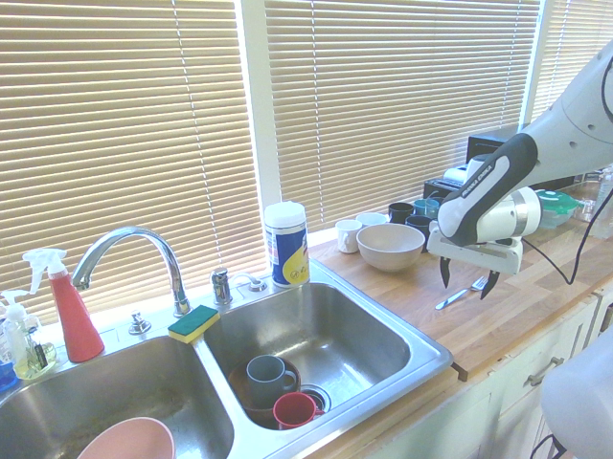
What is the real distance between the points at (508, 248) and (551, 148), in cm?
33.1
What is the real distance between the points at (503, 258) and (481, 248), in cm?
4.7
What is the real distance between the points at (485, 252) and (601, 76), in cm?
46.0
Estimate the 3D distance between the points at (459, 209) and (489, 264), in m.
0.251
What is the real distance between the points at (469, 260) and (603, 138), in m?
0.436
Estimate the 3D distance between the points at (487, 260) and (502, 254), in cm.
3.5
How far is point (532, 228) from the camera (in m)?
0.667
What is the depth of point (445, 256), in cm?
88.1
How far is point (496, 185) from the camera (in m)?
0.559
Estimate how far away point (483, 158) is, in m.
0.725
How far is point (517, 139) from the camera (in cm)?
52.2
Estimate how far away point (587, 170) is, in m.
0.501
